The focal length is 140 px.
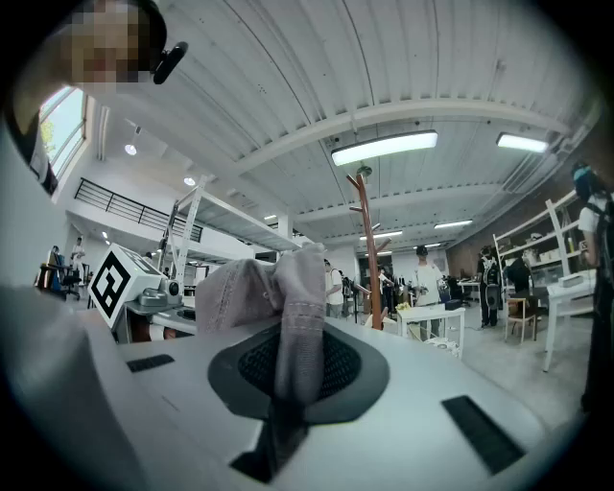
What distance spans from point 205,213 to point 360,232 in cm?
448.9

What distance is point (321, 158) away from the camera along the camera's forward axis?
193.2 centimetres

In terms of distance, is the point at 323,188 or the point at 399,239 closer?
the point at 323,188

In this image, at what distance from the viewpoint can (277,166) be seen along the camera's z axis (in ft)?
6.839

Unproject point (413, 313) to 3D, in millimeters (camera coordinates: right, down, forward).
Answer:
(1388, 895, 1508)

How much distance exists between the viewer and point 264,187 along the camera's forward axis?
257.8 cm

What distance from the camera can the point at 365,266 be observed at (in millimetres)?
5253

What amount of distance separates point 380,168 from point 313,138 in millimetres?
1280

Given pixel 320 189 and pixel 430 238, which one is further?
pixel 430 238

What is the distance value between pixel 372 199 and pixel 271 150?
7.540 ft

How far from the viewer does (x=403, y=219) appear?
3.802 meters

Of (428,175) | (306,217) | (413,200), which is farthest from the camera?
(306,217)

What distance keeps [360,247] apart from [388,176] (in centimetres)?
318.6

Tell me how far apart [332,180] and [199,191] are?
6.843 feet

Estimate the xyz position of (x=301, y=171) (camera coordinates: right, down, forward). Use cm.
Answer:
(-7.4, -118.1, 220.2)

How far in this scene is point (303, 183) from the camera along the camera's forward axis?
2.504 m

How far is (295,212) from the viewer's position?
11.751 ft

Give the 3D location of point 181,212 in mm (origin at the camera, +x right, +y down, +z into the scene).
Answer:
(-1335, -338, 1254)

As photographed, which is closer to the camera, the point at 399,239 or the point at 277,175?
the point at 277,175

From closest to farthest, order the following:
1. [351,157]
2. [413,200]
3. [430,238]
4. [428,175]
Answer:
[351,157] → [428,175] → [413,200] → [430,238]

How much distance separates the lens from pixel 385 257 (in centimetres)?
559.4

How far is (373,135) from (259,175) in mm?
1846

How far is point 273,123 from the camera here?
1.381 meters
